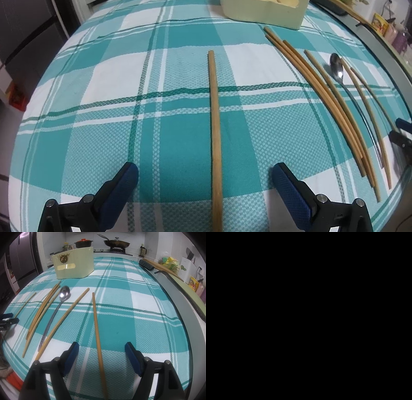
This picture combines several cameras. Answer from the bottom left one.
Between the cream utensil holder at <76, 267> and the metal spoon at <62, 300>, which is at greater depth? Depth comparison of the cream utensil holder at <76, 267> and the metal spoon at <62, 300>: the farther is the cream utensil holder.
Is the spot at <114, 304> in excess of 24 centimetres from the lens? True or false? false
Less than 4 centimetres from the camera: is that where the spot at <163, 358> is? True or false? false
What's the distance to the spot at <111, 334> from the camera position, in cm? Seen from the camera, the spot at <111, 334> lies at a depth of 13.0 centimetres.
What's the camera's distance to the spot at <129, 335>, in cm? Looking through the camera, the spot at <129, 335> is about 12.7 centimetres away.
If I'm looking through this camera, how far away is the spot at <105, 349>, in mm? The estimated depth of the spot at <105, 349> from the camera is 114 millimetres.
